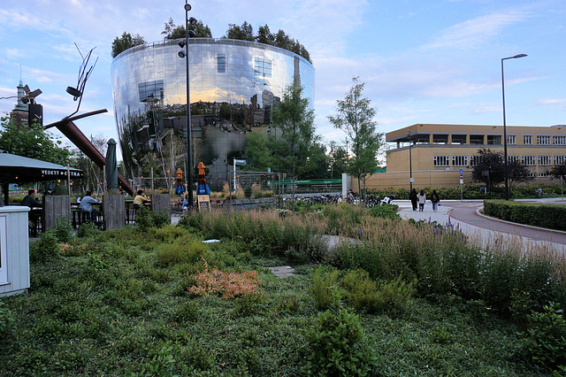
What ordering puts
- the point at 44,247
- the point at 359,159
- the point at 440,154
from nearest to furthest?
the point at 44,247, the point at 359,159, the point at 440,154

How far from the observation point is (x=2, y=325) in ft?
10.5

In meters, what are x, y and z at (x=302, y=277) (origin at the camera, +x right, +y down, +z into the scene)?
(0.34, 1.61, 6.12)

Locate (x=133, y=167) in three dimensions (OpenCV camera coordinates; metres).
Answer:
(-28.31, -3.95, 64.25)

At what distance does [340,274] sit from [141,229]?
713 centimetres

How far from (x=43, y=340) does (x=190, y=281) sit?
206cm

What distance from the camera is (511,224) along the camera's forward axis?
16078 millimetres

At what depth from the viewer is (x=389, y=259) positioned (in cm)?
533

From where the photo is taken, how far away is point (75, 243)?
8242 millimetres

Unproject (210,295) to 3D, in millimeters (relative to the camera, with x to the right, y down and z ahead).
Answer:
(-1052, 1556, 4938)

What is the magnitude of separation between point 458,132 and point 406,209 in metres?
41.3

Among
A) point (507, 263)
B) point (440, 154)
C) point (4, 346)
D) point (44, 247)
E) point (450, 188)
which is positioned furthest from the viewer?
point (440, 154)

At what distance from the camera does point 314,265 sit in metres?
6.98

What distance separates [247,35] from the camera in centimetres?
6556

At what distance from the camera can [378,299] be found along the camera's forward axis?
432cm

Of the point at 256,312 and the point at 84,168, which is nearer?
the point at 256,312

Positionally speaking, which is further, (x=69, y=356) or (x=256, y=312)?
(x=256, y=312)

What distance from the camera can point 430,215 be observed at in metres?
20.3

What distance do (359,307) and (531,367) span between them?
6.02 feet

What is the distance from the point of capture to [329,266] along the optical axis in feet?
21.8

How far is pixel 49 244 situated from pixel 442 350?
7.37 meters

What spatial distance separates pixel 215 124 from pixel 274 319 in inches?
2230

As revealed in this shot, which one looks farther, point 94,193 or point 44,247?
point 94,193
